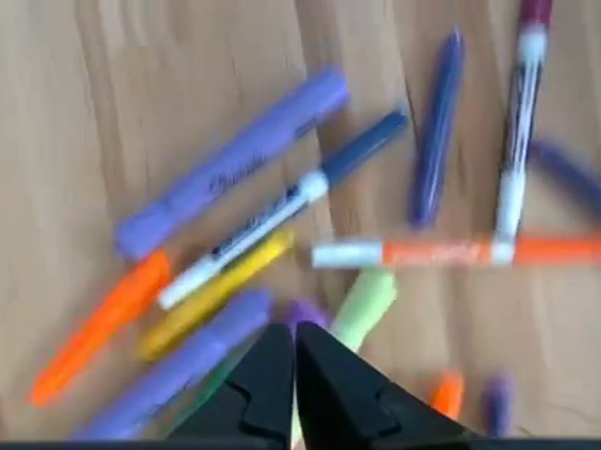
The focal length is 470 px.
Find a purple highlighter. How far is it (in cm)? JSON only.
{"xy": [319, 98], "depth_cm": 19.7}
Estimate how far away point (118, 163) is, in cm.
20.7
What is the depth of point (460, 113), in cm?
21.2
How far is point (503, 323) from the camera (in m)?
0.215
